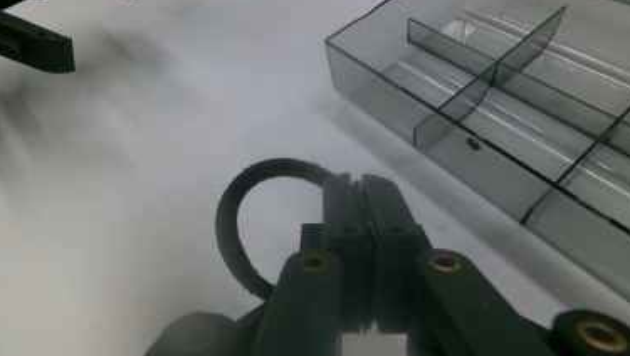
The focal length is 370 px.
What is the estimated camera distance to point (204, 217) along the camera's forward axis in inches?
7.53

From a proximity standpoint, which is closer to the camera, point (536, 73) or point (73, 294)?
point (73, 294)

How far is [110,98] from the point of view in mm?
263

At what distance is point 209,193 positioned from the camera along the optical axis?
0.199 meters

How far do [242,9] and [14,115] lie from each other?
7.37 inches

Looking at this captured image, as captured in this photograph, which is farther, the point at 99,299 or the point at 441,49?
the point at 441,49

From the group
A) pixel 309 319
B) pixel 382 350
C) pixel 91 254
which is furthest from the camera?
pixel 91 254

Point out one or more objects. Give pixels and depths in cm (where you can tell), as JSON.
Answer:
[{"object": "ring", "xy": [246, 224]}, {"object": "box", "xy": [506, 106], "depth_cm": 19.0}]

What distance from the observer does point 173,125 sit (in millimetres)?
235

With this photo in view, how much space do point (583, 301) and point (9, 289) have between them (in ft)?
0.873

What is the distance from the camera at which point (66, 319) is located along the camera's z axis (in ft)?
0.570

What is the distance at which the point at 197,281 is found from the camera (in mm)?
172

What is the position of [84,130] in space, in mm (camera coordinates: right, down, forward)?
(-154, -32, 248)

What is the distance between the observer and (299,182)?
0.192 metres

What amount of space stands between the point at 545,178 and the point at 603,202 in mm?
61

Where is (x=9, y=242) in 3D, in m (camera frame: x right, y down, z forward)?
(-0.171, 0.036, 0.207)

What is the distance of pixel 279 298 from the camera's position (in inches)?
2.39

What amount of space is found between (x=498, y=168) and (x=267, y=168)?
0.287 ft
